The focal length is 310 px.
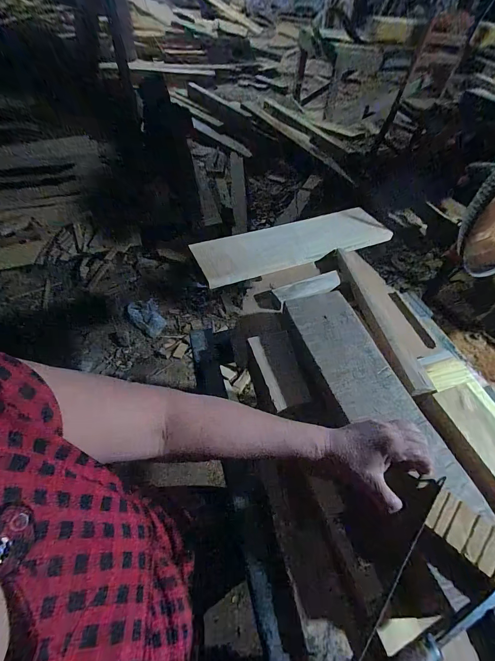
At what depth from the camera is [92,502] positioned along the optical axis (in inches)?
9.50

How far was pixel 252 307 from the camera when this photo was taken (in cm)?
68.0

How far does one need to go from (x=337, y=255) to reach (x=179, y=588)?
70.1 cm

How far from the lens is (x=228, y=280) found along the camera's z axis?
0.725 metres

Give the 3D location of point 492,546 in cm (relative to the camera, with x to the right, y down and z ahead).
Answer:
(25.3, 22.3, 31.8)

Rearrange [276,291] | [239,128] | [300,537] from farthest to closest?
1. [276,291]
2. [239,128]
3. [300,537]

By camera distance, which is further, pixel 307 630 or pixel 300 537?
pixel 300 537

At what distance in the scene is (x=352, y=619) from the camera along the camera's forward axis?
0.352 meters

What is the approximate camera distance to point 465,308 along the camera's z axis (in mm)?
1601

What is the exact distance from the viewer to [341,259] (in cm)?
75.3

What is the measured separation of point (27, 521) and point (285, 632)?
34.9 cm

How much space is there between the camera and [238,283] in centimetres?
71.8

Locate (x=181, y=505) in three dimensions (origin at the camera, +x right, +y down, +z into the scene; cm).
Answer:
(-10.2, 27.0, 47.5)

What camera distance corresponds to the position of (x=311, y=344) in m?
0.519

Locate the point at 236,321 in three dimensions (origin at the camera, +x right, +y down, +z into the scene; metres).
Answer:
(-0.023, -0.020, 0.667)

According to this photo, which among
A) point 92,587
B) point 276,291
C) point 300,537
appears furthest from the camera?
point 276,291

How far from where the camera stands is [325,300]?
57.0 centimetres

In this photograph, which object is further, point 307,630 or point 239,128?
point 239,128

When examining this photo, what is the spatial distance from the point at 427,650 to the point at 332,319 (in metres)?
0.423

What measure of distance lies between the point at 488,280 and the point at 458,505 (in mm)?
1687

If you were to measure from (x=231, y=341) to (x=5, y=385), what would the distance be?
469mm

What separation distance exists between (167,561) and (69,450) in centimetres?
22.6

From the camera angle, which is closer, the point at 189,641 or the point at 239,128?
the point at 189,641
